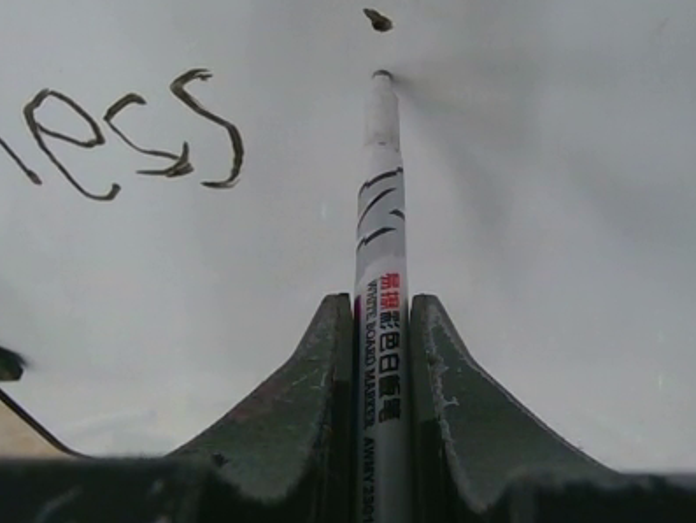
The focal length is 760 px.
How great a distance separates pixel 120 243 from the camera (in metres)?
0.260

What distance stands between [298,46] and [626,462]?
235mm

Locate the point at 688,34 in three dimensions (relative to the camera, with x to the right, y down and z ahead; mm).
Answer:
(75, -50, 159)

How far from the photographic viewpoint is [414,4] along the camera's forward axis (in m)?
0.167

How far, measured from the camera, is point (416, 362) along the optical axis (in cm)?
10.7

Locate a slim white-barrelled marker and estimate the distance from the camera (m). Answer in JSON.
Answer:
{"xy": [381, 218], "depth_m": 0.154}

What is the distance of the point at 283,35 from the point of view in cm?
18.1

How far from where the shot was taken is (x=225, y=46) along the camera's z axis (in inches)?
7.33

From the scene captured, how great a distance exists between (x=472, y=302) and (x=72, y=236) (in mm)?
135

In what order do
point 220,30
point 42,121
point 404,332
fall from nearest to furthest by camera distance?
point 404,332
point 220,30
point 42,121

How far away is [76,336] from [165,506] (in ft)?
0.973

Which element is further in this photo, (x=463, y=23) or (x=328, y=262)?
(x=328, y=262)

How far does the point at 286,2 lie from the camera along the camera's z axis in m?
0.173

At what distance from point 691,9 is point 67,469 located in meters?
0.159

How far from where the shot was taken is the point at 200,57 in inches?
7.50

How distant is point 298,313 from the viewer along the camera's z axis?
273 millimetres

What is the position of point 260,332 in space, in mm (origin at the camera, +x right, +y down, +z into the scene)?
(-32, 26, 288)

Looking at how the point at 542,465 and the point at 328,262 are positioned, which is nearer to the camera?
the point at 542,465
